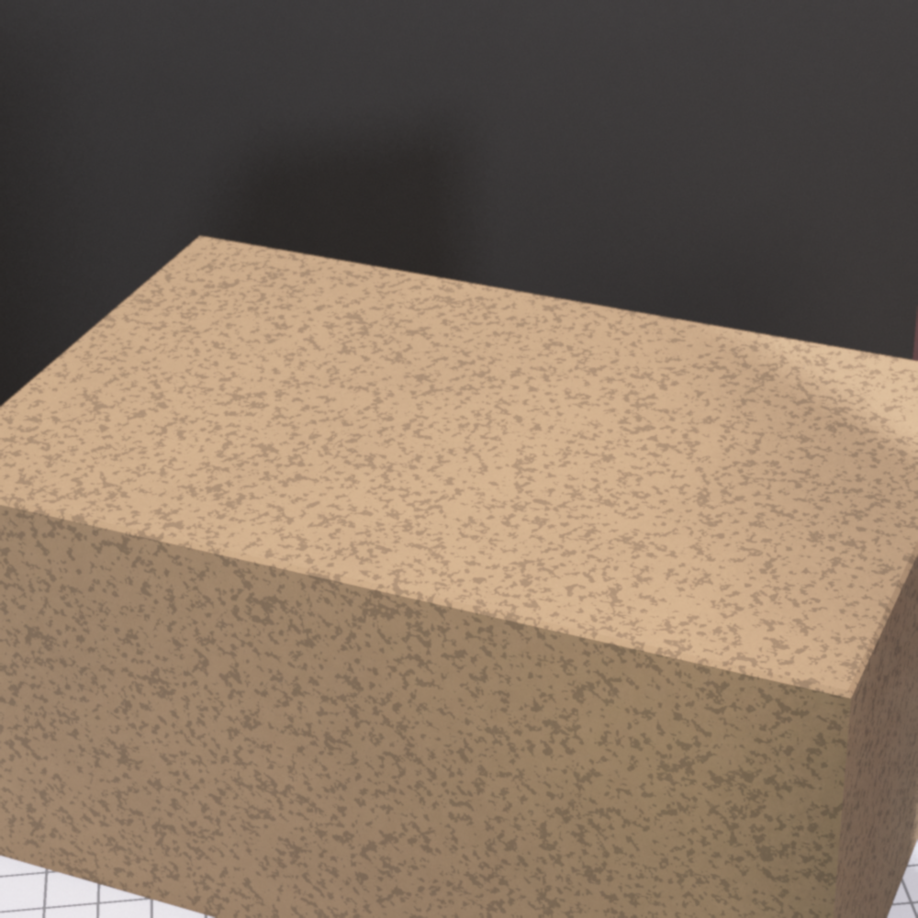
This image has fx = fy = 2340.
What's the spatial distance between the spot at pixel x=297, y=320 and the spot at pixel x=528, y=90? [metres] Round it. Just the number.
0.39

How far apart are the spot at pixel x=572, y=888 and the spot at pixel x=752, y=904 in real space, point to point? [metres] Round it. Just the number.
0.03

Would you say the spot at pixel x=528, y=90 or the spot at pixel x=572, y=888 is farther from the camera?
spot at pixel x=528, y=90

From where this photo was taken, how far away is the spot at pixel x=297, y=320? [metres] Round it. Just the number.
0.48

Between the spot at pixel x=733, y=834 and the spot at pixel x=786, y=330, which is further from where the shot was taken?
spot at pixel x=786, y=330

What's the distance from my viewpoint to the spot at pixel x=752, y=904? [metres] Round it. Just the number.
0.40

